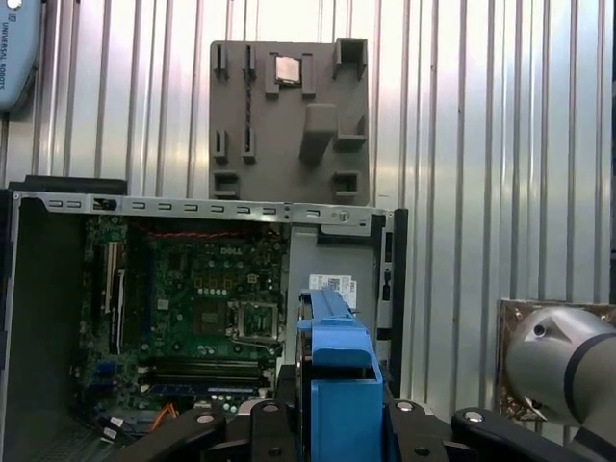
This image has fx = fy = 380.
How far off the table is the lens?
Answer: Roughly 50.2 cm.
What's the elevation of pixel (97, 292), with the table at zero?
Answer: Roughly 2.6 cm.
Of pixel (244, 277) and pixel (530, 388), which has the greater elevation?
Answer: Pixel (530, 388).
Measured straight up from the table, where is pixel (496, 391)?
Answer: Roughly 0.0 cm.
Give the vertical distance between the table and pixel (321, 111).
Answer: Roughly 14.8 cm.
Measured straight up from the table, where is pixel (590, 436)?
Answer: Roughly 16.4 cm.
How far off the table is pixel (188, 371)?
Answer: Roughly 2.7 cm.
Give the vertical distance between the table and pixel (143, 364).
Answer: Roughly 3.3 cm.
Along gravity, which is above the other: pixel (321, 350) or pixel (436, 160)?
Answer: Pixel (321, 350).
